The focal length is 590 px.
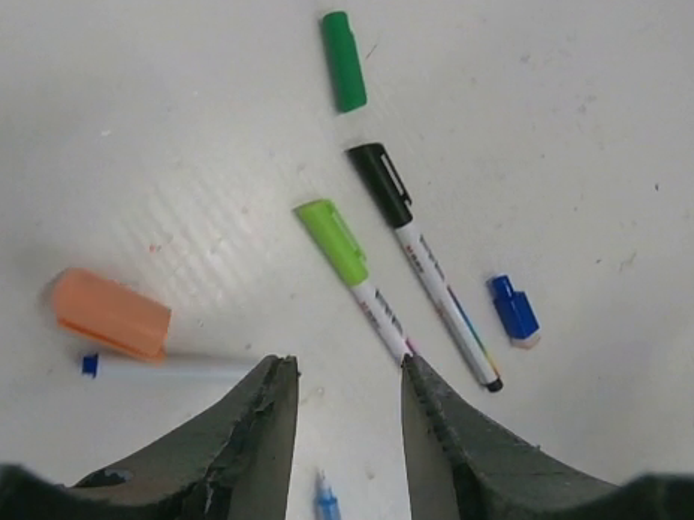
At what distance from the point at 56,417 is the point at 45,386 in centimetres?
1.3

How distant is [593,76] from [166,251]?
250 millimetres

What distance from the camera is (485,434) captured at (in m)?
0.091

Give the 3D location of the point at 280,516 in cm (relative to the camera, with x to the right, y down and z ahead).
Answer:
(-1.4, 5.2, 11.6)

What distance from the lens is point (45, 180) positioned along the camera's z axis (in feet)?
0.701

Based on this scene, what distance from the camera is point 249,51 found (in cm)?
24.6

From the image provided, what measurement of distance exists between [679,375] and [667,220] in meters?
0.099

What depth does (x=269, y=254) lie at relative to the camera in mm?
250

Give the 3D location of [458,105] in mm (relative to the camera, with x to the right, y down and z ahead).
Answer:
(54, -75, 292)

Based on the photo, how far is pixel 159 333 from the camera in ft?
0.690

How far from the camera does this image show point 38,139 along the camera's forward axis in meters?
0.213

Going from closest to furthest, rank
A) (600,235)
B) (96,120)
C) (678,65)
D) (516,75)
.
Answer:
(96,120)
(516,75)
(600,235)
(678,65)

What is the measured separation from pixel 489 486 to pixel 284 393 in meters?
0.062

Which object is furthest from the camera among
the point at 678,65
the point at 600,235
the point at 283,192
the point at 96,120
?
the point at 678,65

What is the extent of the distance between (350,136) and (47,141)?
123 mm

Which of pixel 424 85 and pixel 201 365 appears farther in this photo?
pixel 424 85

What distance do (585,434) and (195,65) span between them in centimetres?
28.1

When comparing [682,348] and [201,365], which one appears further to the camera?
[682,348]

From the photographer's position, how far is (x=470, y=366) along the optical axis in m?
0.295

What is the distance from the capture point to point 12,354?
208 mm

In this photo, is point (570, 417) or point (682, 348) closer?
point (570, 417)

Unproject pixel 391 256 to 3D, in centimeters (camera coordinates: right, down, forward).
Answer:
(2.1, -0.1, 27.5)

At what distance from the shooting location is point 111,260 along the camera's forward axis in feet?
0.731
